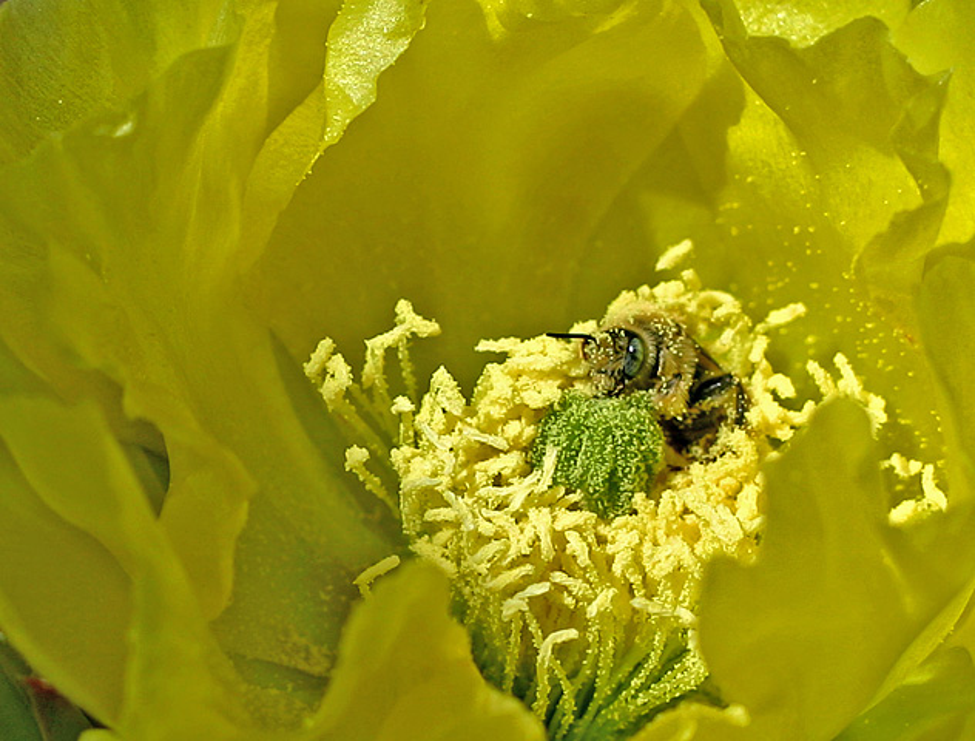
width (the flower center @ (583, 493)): 3cm.
